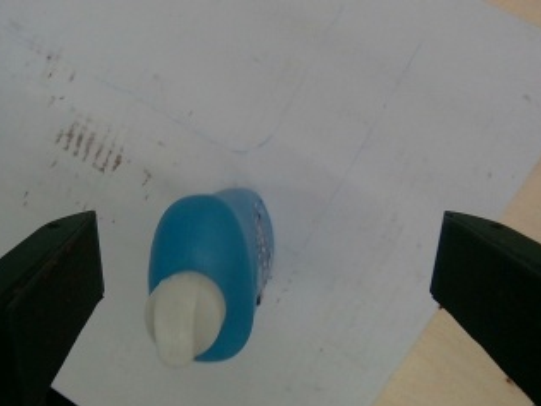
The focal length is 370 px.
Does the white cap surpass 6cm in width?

no

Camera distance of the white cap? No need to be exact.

15cm

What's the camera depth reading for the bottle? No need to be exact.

17cm

